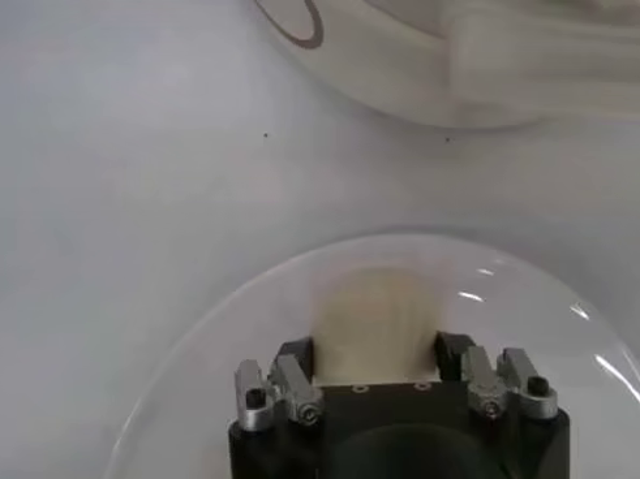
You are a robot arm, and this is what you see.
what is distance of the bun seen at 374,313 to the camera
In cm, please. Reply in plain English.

That's 23.1 centimetres.

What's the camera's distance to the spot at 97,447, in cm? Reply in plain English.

It's about 23.2 centimetres away.

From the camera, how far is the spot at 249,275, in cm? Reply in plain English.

About 24.5 centimetres.

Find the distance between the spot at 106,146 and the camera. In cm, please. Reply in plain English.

24.8 centimetres or so.

